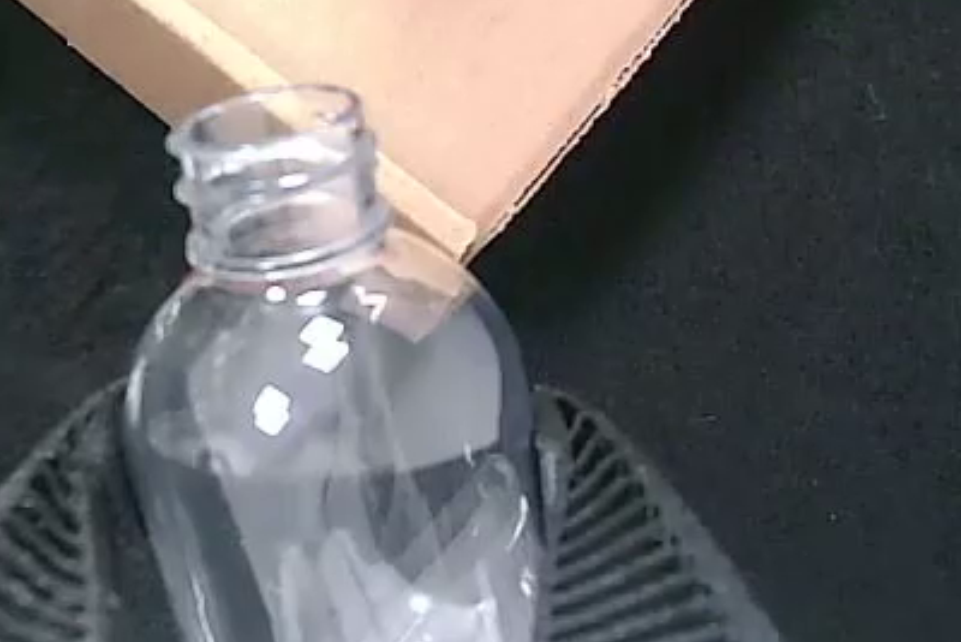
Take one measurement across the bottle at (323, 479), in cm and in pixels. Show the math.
True size ≈ 4.3 cm
Edge pixels: (133, 479), (534, 479)
Size in pixels = 534 - 133 = 401 px
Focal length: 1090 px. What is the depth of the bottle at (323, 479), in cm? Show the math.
Depth = focal length · true size / size in pixels = 1090 · 4.3 / 401 = 11.7 cm
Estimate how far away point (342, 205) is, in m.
0.113
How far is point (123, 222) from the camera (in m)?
0.243
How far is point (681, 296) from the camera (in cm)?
25.4
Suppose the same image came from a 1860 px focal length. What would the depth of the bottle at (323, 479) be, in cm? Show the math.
Depth = focal length · true size / size in pixels = 1860 · 4.3 / 401 = 19.9 cm
